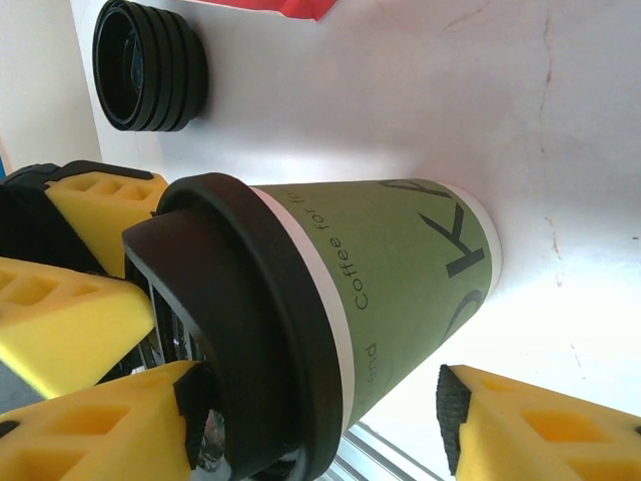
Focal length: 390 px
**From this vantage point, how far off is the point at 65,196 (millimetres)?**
145 millimetres

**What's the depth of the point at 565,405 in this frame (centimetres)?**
7.1 centimetres

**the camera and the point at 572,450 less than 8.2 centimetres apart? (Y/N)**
Y

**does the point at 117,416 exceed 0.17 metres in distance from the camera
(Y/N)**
N

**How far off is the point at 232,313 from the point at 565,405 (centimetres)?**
6.5 centimetres

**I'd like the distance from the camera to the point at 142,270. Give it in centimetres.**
8.8 centimetres

